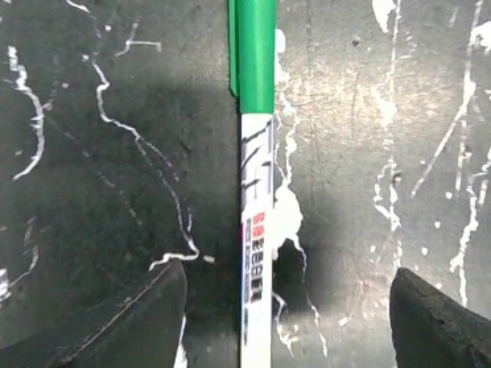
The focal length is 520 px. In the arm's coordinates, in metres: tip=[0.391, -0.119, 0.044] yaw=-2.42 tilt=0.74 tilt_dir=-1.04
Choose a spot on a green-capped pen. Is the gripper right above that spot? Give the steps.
Green-capped pen: pixel (256, 237)
Spot straight below the gripper: (274, 258)
Offset right in the picture ≈ -0.006 m
Offset up in the picture ≈ 0.007 m
Picture right, in the arm's axes = (cos(yaw), sin(yaw)) = (cos(-2.42), sin(-2.42)) = (-0.751, -0.661)
Picture up, in the arm's axes = (-sin(yaw), cos(yaw)) = (0.661, -0.751)
Move = offset right × picture right + offset up × picture up = -0.006 × (-0.751, -0.661) + 0.007 × (0.661, -0.751) = (0.009, -0.001) m
New position = tip + move = (0.391, -0.119) + (0.009, -0.001) = (0.400, -0.120) m
Distance to move = √(0.009² + (-0.001)²) = 0.009 m
Lined up (within 0.02 m)? 0.009 < 0.02, so yes
